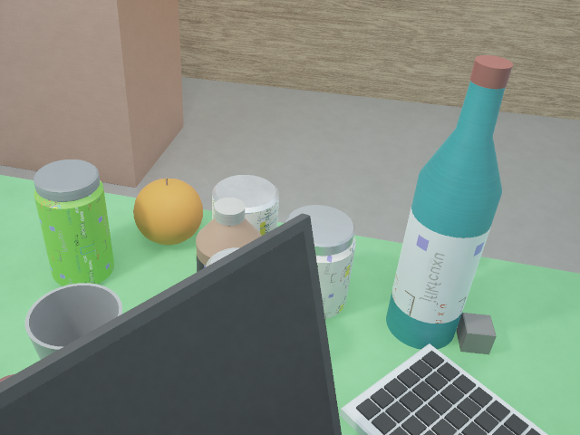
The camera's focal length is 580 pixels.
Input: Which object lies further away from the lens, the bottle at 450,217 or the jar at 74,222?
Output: The jar
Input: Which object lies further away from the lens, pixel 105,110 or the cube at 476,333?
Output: Pixel 105,110
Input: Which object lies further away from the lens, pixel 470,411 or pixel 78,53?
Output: Pixel 78,53
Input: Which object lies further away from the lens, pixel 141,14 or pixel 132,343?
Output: Pixel 141,14
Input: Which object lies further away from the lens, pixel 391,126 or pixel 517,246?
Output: Pixel 391,126
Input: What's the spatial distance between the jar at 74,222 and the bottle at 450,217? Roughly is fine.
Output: 0.4 meters
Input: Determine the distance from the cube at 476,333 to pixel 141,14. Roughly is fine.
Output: 1.8 meters
